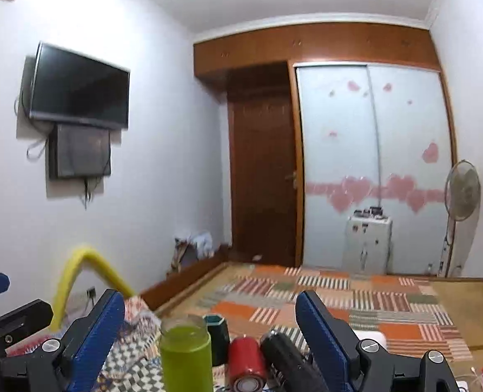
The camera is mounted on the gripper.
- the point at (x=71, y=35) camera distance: 1.075 m
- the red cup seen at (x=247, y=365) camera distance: 0.327 m
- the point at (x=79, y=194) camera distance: 1.229 m
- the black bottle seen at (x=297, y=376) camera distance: 0.294 m
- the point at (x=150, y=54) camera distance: 1.803 m
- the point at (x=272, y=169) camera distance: 2.952 m
